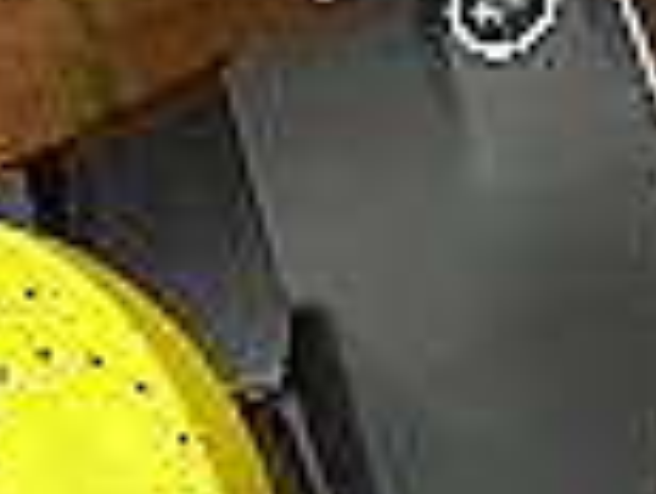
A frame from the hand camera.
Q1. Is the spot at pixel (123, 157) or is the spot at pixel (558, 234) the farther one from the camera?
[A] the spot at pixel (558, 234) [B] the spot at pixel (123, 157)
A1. B

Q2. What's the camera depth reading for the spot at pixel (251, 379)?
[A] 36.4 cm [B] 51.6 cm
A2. B

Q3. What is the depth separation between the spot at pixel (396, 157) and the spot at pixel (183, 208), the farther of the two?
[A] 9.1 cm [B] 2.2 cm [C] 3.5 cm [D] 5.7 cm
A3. A

